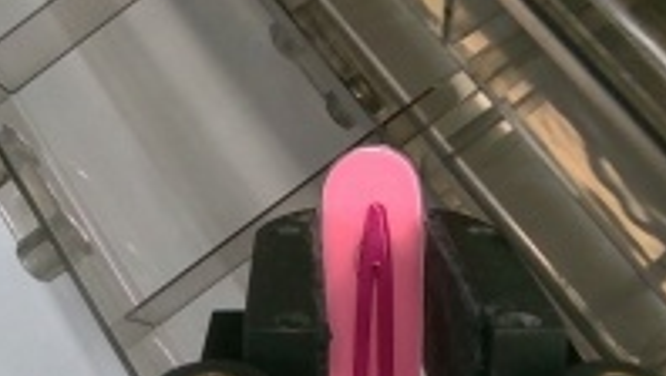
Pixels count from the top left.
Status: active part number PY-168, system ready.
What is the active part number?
PY-168

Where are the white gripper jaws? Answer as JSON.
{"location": "bottom of the photo", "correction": "the gripper jaws are black, not white"}

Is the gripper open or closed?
The gripper is closed on a pink object.

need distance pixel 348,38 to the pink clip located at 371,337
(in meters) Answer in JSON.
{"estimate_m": 0.132}

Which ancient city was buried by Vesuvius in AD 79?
Pompeii was buried by the eruption of Vesuvius in AD 79.

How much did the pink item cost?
I can't tell its price from a photo.

